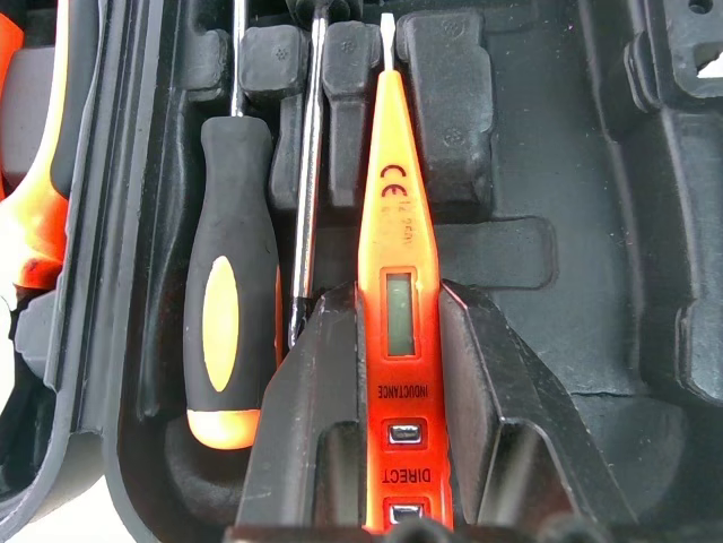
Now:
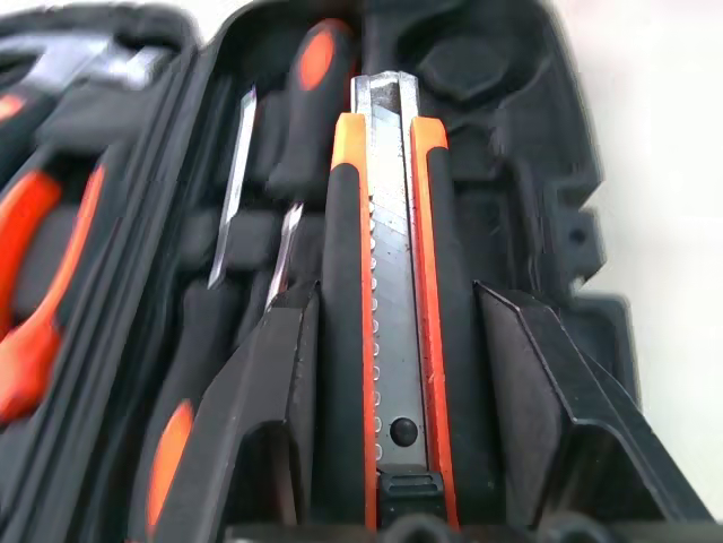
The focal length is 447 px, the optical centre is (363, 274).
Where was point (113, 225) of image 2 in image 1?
[98, 59]
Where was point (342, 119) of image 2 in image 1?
out of view
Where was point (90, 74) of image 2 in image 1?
out of view
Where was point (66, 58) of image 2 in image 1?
out of view
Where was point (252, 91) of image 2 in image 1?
out of view
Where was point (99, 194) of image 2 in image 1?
[72, 23]
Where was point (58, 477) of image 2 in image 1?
[98, 344]
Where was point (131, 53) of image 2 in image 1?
out of view
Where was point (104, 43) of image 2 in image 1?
out of view
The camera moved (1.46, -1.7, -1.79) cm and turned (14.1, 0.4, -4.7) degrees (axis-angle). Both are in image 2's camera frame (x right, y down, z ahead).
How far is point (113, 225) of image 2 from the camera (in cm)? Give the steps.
Match in image 1: (98, 59)
Lens distortion: small
With the camera's turn undone = (98, 59) rotated by (-14.1, -0.4, 4.7) degrees = (129, 163)
Disparity in y = 163 − 225 = -62 px
Pixels from centre = 163 − 274 = -111 px
Depth = (focal length × move down − pixels from centre × move ahead) ÷ disparity = (447 × (-1.7) − (-111) × (-1.79)) ÷ (-62) = (-759.9 − 198.69) ÷ (-62) = -958.59 ÷ (-62) = 15.5 cm
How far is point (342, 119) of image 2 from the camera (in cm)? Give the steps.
Match in image 1: out of view, so can't triangulate
Estimated depth ≈ 11.1 cm
